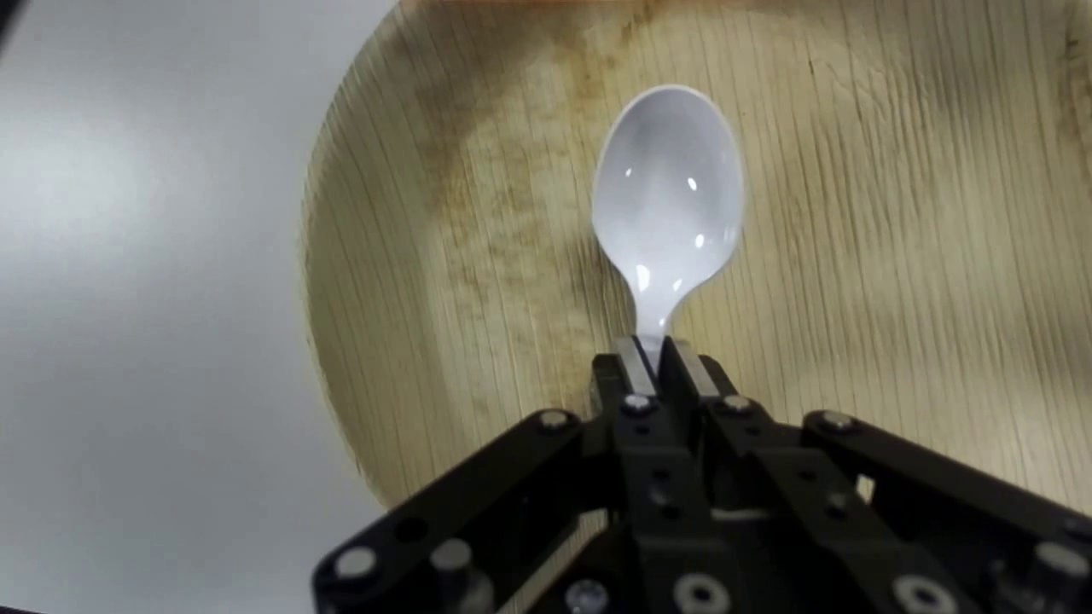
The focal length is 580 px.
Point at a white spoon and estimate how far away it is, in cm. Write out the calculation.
Pixel: (670, 188)
Opposite edges: (667, 85), (667, 326)
Apparent span = 326 - 85 = 241 px
True span ≈ 6.6 cm
Depth = focal length · true span / apparent span = 580 · 6.6 / 241 = 15.9 cm
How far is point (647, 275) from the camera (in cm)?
17.1
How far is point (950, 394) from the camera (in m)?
0.181
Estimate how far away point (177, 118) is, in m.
0.221
